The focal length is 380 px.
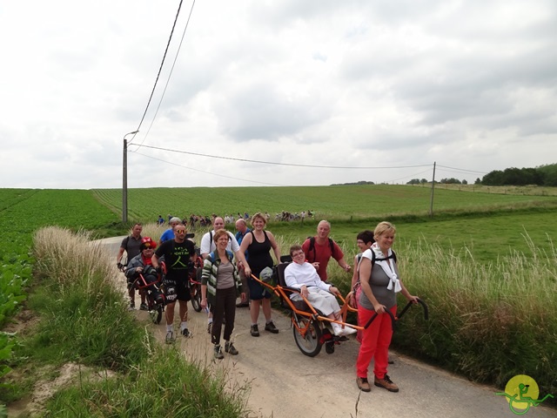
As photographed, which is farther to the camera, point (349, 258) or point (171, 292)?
point (349, 258)

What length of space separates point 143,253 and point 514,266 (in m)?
6.13

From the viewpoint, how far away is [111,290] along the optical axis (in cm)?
611

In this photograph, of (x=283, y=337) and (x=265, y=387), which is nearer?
(x=265, y=387)

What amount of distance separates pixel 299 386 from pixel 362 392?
0.69 m

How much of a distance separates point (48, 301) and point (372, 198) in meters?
56.5

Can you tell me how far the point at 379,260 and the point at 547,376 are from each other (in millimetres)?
2133

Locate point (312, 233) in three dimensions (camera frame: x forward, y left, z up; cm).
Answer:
(2541, -226, -168)

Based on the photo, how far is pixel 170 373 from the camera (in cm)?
341

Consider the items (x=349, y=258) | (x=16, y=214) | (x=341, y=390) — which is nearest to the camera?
(x=341, y=390)

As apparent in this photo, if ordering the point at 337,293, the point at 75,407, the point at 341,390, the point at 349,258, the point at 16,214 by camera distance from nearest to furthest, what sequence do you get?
the point at 75,407 → the point at 341,390 → the point at 337,293 → the point at 349,258 → the point at 16,214

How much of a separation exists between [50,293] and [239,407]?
4.97 meters

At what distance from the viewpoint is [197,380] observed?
10.8ft

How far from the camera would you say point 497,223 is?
28516 mm

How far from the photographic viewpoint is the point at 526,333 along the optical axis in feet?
14.0

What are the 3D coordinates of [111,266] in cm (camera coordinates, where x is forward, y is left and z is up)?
(759, 336, -115)

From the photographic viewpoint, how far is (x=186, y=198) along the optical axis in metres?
57.7

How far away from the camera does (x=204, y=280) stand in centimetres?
507

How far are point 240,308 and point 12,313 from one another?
382cm

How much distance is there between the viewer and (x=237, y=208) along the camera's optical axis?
1761 inches

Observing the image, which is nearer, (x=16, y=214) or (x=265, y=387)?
(x=265, y=387)

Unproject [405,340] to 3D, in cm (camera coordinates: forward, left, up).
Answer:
(524, -176, -184)

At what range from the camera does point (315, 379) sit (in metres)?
4.40
